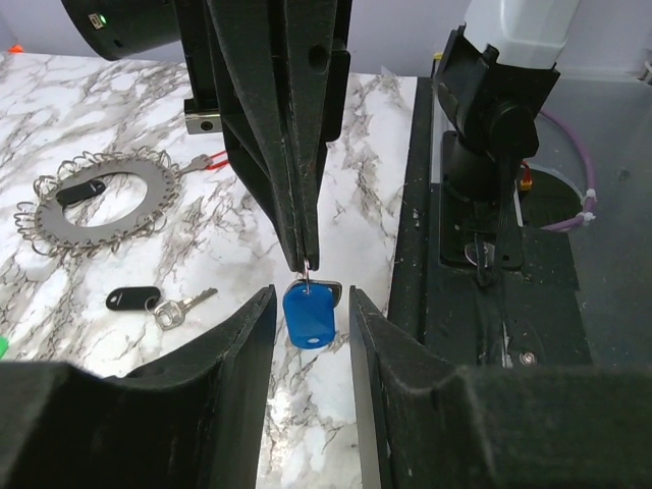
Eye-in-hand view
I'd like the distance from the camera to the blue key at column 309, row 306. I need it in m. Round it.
0.17 metres
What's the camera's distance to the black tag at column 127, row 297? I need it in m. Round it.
0.33 metres
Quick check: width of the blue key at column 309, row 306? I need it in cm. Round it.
2 centimetres
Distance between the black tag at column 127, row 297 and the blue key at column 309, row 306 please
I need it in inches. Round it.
9 inches
